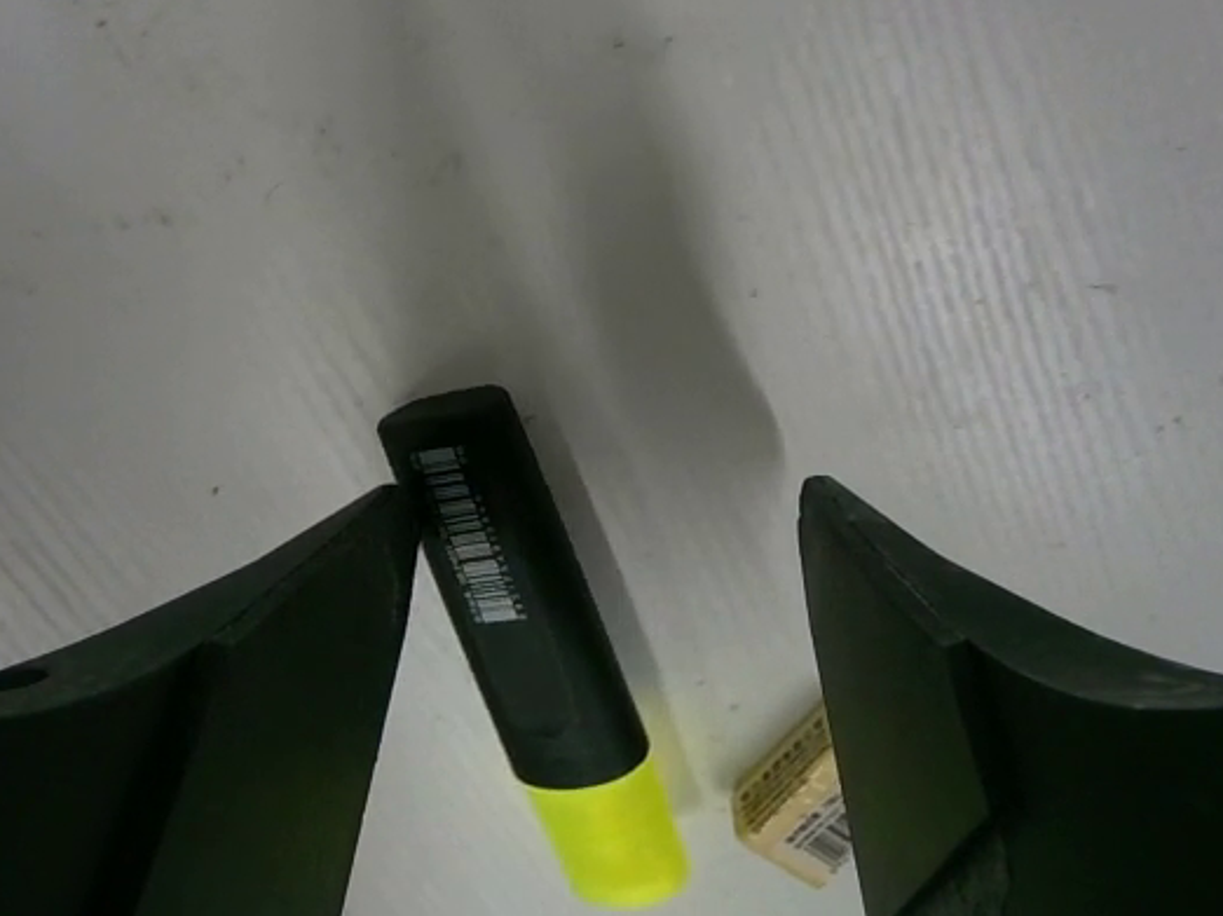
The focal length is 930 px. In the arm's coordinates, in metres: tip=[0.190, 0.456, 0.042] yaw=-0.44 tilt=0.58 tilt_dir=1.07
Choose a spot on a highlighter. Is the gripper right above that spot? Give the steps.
Highlighter: pixel (523, 619)
Spot straight below the gripper: (607, 469)
Gap right in the picture ≈ -0.014 m
Gap up in the picture ≈ -0.020 m
Picture right, in the arm's axes = (cos(yaw), sin(yaw)) = (cos(-0.44), sin(-0.44)) = (0.905, -0.426)
Picture up, in the arm's axes = (-sin(yaw), cos(yaw)) = (0.426, 0.905)
Move = gap right * picture right + gap up * picture up = -0.014 * (0.905, -0.426) + (-0.020) * (0.426, 0.905) = (-0.021, -0.012) m
New position = tip + move = (0.190, 0.456) + (-0.021, -0.012) = (0.169, 0.444) m
Distance to move = sqrt((-0.021)^2 + (-0.012)^2) = 0.024 m
Lined up (within 0.02 m)? 0.024 >= 0.02, so no
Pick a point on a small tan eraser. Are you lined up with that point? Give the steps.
Small tan eraser: pixel (800, 825)
Spot straight below the gripper: (607, 469)
Gap right in the picture ≈ 0.035 m
Gap up in the picture ≈ -0.070 m
Picture right, in the arm's axes = (cos(yaw), sin(yaw)) = (cos(-0.44), sin(-0.44)) = (0.905, -0.426)
Picture up, in the arm's axes = (-sin(yaw), cos(yaw)) = (0.426, 0.905)
Move = gap right * picture right + gap up * picture up = 0.035 * (0.905, -0.426) + (-0.070) * (0.426, 0.905) = (0.002, -0.078) m
New position = tip + move = (0.190, 0.456) + (0.002, -0.078) = (0.192, 0.378) m
Distance to move = sqrt(0.002^2 + (-0.078)^2) = 0.078 m
Lined up (within 0.02 m)? 0.078 >= 0.02, so no
